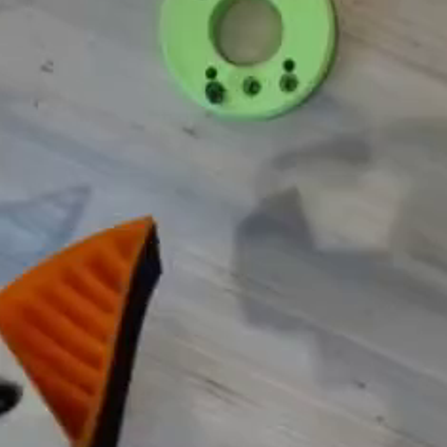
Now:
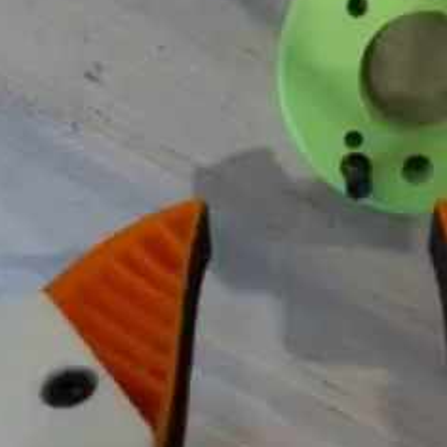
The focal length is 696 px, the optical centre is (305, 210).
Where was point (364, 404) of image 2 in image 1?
[249, 277]
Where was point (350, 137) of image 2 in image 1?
[209, 71]
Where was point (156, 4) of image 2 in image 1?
[86, 18]
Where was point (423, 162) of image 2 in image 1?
[256, 83]
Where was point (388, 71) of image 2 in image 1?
[231, 39]
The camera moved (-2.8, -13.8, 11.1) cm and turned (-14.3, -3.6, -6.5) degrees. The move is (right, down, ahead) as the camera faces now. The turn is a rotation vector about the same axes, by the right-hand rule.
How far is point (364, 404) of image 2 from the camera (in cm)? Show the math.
Match in image 1: (249, 277)
Lens distortion: small
With the camera's turn undone = (249, 277) rotated by (14.3, 3.6, 6.5) degrees = (295, 98)
Shift in y = 98 − 404 = -306 px
Pixels from centre = 98 − 210 = -112 px
Depth = (focal length × move down − pixels from centre × move ahead) / shift = (696 × (-13.8) − (-112) × 11.1) / (-306) = (-9604.8 − (-1243.2)) / (-306) = -8361.6 / (-306) = 27.3 cm
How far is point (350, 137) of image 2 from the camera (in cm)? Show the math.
Match in image 1: (209, 71)
Lens distortion: small
With the camera's turn undone = (209, 71) rotated by (14.3, 3.6, 6.5) degrees = (275, -130)
Shift in y = -130 − 137 = -267 px
Pixels from centre = -130 − 210 = -340 px
Depth = (focal length × move down − pixels from centre × move ahead) / shift = (696 × (-13.8) − (-340) × 11.1) / (-267) = (-9604.8 − (-3774)) / (-267) = -5830.8 / (-267) = 21.8 cm
